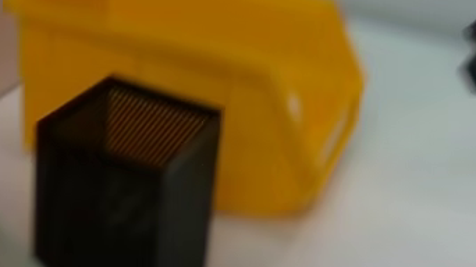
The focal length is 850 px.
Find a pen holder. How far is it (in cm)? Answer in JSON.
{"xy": [125, 206], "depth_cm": 40.8}
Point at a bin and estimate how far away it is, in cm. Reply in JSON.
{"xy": [188, 50], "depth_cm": 50.2}
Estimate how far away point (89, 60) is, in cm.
53.5
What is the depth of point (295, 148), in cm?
50.7
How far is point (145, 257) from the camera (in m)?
0.414
